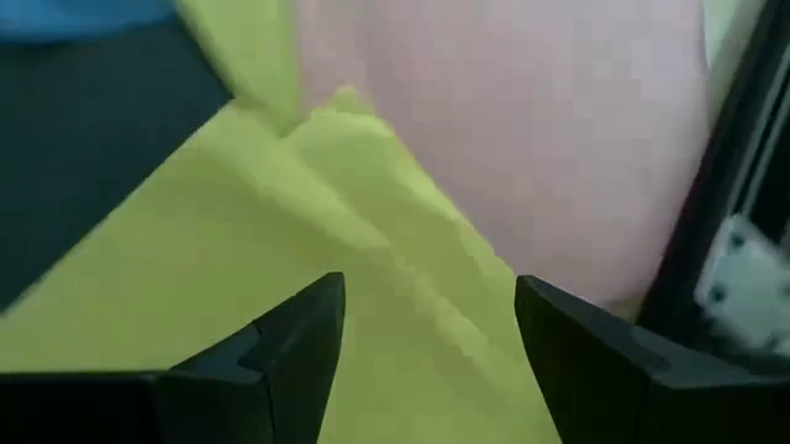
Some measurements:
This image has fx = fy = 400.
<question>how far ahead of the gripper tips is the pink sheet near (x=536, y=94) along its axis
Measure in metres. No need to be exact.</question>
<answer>It's 0.09 metres.</answer>
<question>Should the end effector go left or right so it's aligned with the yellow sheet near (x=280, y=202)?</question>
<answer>My answer: left.</answer>
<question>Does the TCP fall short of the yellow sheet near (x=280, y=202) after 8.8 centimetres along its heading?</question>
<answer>no</answer>
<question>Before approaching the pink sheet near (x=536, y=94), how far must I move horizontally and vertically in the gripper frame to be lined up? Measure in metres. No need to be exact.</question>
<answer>It's 0.05 metres right and 0.05 metres up in the gripper's frame.</answer>
